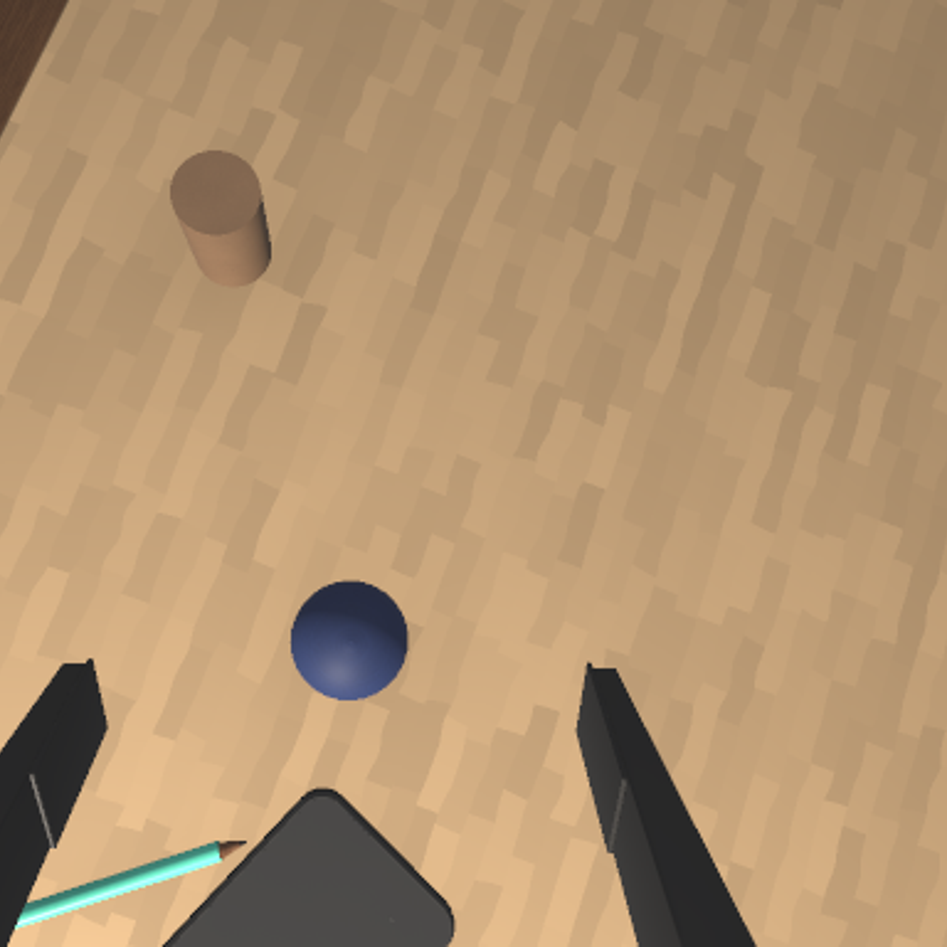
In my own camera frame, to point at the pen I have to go down.
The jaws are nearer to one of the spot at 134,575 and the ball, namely the ball.
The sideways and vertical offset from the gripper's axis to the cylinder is 5 cm to the left and 6 cm up.
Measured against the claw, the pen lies left.
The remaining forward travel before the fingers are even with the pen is 7 cm.
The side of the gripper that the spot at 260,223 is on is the left.
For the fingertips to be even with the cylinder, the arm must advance 17 cm.
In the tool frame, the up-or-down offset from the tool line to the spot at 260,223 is 6 cm up.
